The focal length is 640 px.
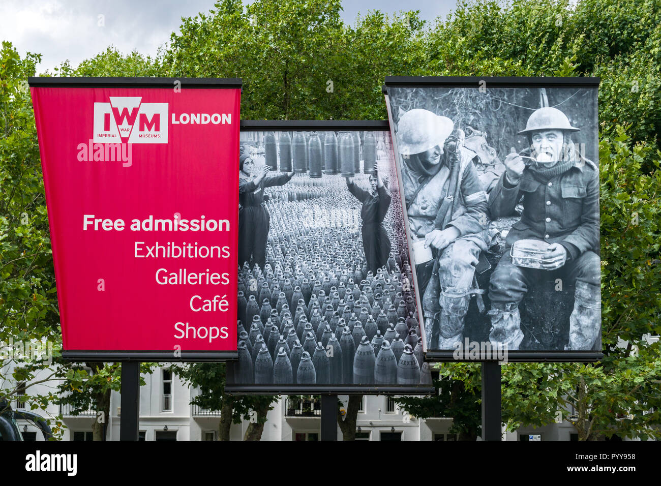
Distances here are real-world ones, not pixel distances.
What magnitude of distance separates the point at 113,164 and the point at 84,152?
0.46m

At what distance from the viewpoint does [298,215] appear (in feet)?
32.3

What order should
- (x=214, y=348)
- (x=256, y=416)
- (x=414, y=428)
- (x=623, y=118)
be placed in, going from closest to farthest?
(x=214, y=348)
(x=623, y=118)
(x=256, y=416)
(x=414, y=428)

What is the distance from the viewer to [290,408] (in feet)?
114

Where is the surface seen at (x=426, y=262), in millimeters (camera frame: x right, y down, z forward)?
(1432, 285, 9492)

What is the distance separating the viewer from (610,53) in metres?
27.5

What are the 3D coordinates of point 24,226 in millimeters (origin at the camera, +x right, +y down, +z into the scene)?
(-7056, -370, 14656)

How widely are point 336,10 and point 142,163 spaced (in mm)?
16567

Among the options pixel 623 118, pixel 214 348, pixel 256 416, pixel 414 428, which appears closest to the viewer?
pixel 214 348

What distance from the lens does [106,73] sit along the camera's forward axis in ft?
89.0

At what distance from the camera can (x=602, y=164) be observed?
16188 mm

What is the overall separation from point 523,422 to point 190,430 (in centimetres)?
2252

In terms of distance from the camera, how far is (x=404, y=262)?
9742 mm

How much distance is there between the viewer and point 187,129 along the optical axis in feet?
31.4

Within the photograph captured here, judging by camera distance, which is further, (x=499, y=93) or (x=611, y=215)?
(x=611, y=215)

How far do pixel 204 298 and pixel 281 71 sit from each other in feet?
49.8

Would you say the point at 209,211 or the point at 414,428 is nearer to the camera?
the point at 209,211

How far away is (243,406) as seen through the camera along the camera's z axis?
24391mm

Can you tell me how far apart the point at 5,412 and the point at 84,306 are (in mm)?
11154

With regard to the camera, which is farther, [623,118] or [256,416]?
[256,416]

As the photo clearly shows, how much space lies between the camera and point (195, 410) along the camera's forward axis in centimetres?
3406

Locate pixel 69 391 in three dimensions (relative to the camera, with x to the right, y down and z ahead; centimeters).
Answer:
(-1221, 695, 2970)

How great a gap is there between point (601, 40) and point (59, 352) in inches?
965
